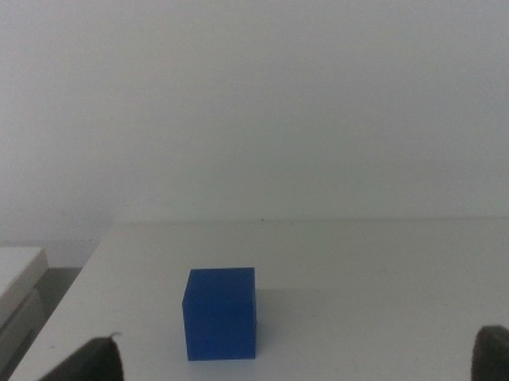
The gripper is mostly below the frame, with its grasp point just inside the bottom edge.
Q1. fingertips—the blue cube distance? Give it in millimeters.
A1. 304 mm

